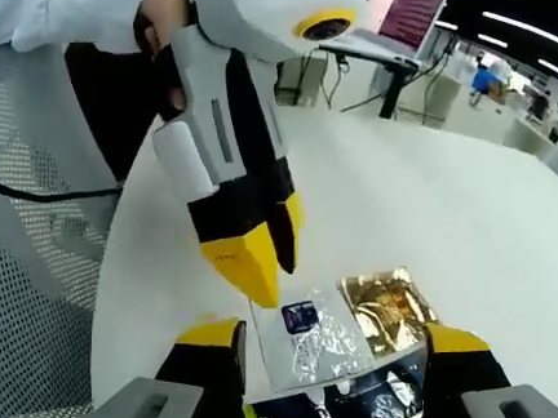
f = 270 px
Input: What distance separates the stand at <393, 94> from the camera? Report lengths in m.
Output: ~0.635 m
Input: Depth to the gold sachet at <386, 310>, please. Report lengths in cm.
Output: ~17.4 cm
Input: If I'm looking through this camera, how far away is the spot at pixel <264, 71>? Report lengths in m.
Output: ~0.140 m
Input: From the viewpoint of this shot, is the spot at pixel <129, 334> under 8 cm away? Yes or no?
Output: No
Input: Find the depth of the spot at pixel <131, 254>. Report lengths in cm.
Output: ~18.3 cm
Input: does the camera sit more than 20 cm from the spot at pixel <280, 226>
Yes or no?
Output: No
